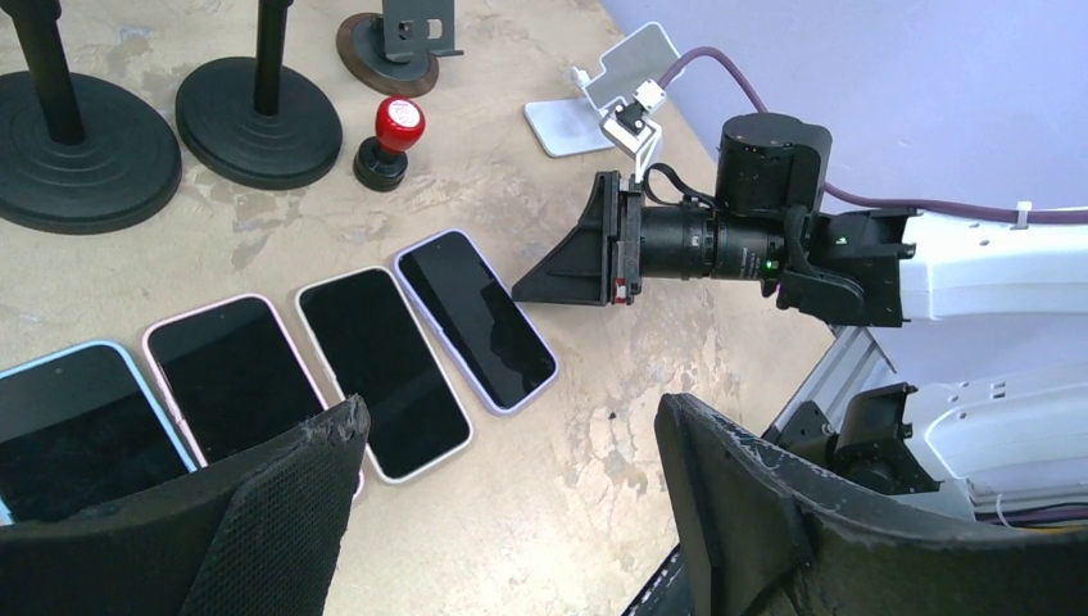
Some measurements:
- the phone at (485, 330) end-to-end length: 15.1 centimetres
- sensor-to-phone at (485, 330) distance: 44.1 centimetres
